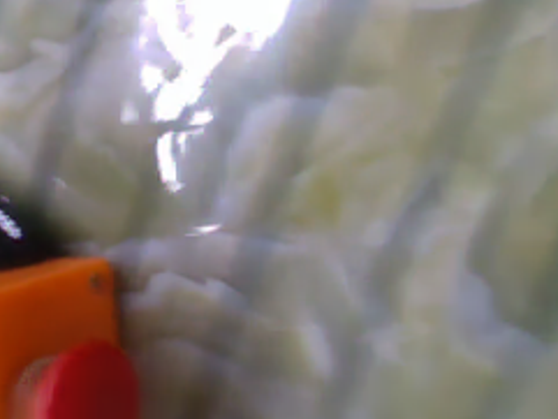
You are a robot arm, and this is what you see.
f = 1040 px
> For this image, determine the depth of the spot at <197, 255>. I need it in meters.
0.318 m
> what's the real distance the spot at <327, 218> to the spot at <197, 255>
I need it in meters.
0.045 m
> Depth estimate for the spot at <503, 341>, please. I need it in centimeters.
28.0 cm
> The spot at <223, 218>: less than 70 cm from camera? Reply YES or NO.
YES
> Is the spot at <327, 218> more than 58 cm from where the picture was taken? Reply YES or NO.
NO
